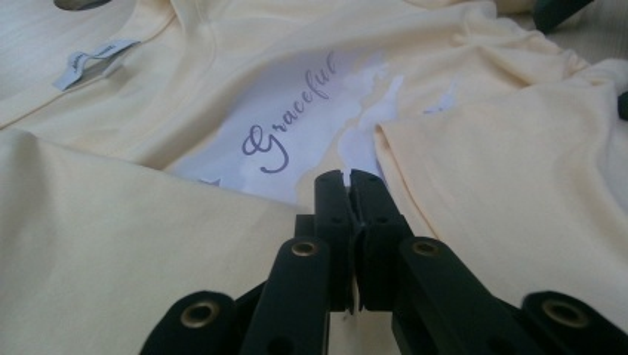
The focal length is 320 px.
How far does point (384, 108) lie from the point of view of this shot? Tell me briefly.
It's about 179 mm away.
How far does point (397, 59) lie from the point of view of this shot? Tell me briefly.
It's about 197 mm away.
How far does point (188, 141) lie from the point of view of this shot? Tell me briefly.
It's about 162 mm away.
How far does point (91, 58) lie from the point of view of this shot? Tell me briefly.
It's about 189 mm away.
